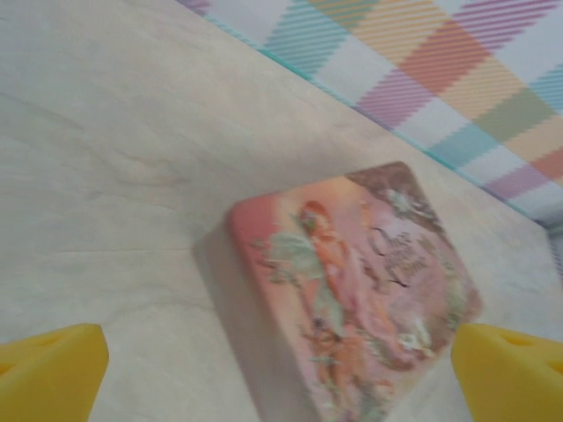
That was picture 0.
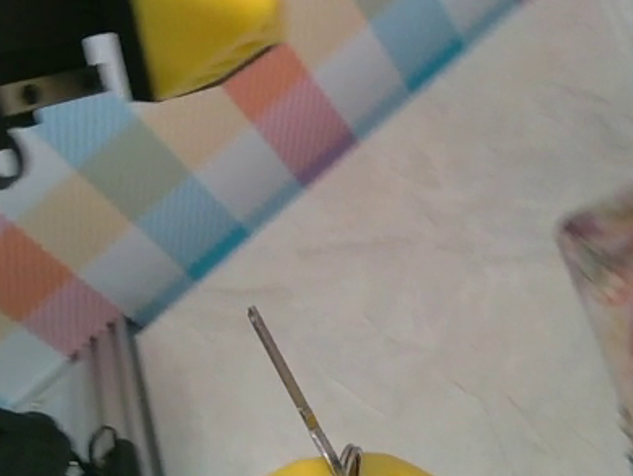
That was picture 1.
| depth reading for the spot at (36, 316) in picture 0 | 22.8 cm. |
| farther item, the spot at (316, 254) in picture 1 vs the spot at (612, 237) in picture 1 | The spot at (316, 254) in picture 1. |
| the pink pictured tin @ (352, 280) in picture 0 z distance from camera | 27.3 cm. |
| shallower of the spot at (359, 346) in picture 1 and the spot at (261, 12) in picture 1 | The spot at (261, 12) in picture 1. |
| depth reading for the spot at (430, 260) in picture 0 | 33.9 cm. |
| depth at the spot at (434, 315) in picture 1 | 46.8 cm. |
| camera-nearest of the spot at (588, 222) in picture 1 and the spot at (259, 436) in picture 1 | The spot at (588, 222) in picture 1. |
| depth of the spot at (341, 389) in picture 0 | 22.9 cm. |
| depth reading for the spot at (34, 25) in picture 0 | 30.9 cm. |
